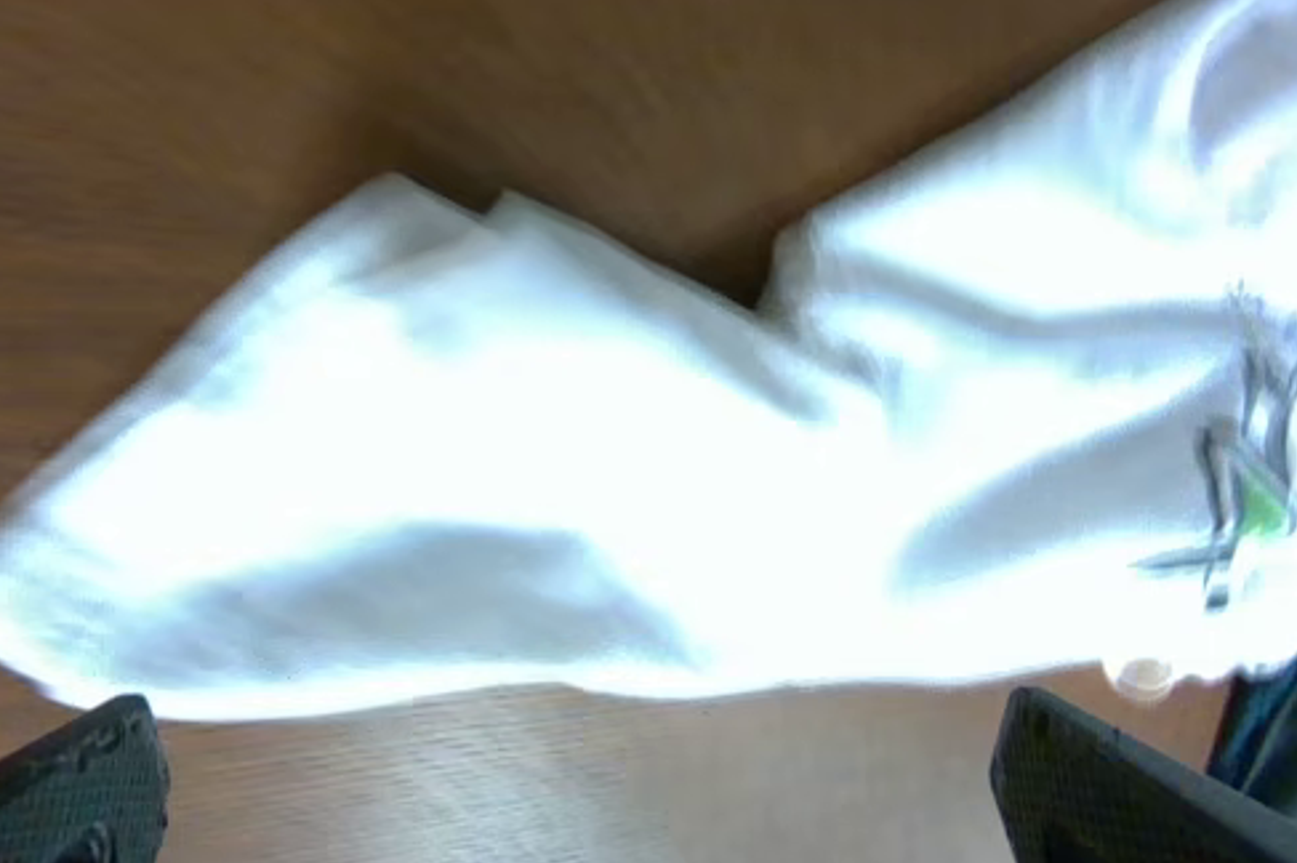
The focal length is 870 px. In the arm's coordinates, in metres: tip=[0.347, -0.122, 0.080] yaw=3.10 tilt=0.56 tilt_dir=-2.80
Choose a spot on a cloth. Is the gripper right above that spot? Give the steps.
Cloth: at (480, 467)
Where the gripper would land: (347, 499)
Error right in the image ≈ 0.027 m
Error up in the image ≈ 0.004 m
Image right, in the arm's axes = (cos(yaw), sin(yaw)) = (cos(3.10), sin(3.10)) = (-0.999, 0.042)
Image up, in the arm's axes = (-sin(yaw), cos(yaw)) = (-0.042, -0.999)
Move = error right · image right + error up · image up = 0.027 · (-0.999, 0.042) + 0.004 · (-0.042, -0.999) = (-0.027, -0.003) m
New position = tip + move = (0.347, -0.122) + (-0.027, -0.003) = (0.320, -0.125) m
Distance to move = √((-0.027)² + (-0.003)²) = 0.027 m
Lined up (within 0.02 m)? 0.027 ≥ 0.02, so no
